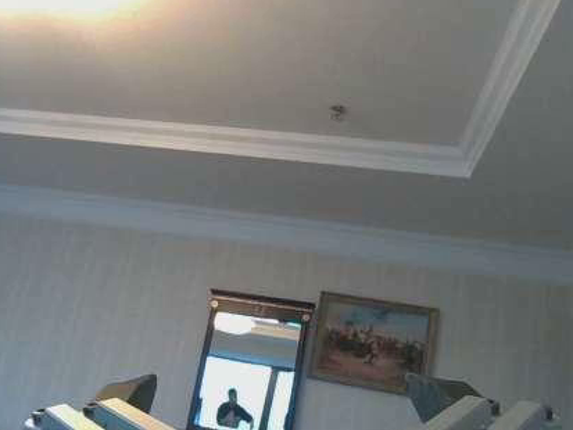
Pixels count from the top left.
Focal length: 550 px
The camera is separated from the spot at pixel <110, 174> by 381 cm.
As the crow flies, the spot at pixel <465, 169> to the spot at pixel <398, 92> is 66 cm.
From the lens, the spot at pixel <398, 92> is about 266 cm away.
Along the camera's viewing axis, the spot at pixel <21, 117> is 342 cm out.
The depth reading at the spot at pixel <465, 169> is 303 cm.
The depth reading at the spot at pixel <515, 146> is 270 cm.
